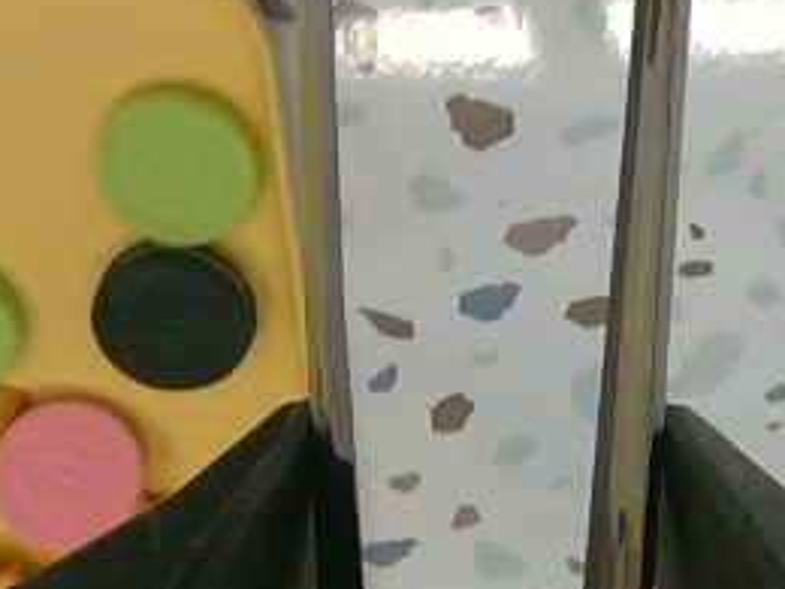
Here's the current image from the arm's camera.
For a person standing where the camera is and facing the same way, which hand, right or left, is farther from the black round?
Right.

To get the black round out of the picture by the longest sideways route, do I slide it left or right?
Right.

